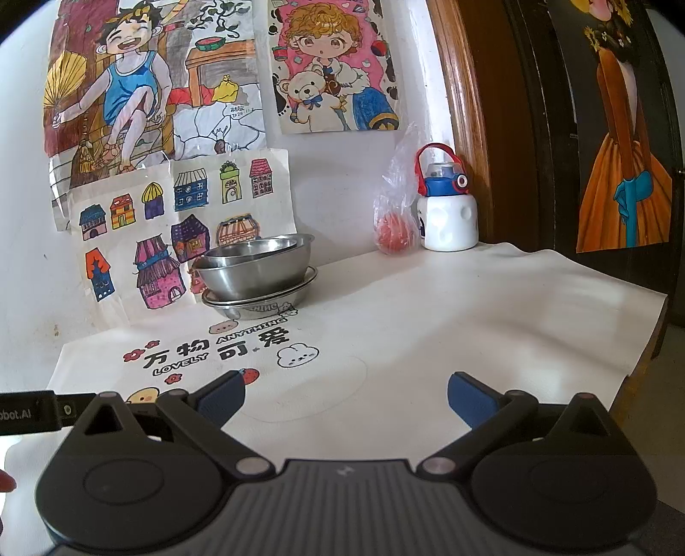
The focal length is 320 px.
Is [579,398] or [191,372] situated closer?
[579,398]

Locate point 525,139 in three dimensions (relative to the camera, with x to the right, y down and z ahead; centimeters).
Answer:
(41.6, -36.9, 58.7)

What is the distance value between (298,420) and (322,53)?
60.2 centimetres

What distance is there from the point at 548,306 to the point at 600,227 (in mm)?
670

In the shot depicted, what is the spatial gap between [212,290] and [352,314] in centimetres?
17.9

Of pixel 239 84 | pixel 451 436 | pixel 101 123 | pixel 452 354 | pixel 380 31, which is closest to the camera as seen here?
pixel 451 436

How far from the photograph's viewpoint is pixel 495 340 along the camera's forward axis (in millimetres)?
269

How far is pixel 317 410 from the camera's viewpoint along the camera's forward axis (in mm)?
223

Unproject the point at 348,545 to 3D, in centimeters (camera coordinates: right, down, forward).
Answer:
(0.0, 3.7, 3.6)

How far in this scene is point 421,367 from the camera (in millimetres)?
254

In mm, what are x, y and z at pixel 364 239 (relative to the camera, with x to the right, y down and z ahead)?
(33, -113, 615)

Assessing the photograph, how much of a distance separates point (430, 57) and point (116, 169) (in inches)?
25.87

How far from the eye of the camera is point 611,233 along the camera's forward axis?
693 mm

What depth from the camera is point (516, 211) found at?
62.1 centimetres

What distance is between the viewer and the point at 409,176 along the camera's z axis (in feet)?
1.682

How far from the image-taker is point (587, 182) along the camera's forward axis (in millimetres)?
633

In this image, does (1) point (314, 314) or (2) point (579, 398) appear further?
(1) point (314, 314)

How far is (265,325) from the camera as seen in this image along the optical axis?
0.373 metres

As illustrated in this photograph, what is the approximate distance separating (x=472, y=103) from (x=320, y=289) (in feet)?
1.541

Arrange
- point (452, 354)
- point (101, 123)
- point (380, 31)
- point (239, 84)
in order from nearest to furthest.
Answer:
point (452, 354) → point (101, 123) → point (239, 84) → point (380, 31)

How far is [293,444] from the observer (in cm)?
19.2

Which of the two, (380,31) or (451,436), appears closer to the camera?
(451,436)

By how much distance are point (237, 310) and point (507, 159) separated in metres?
0.601
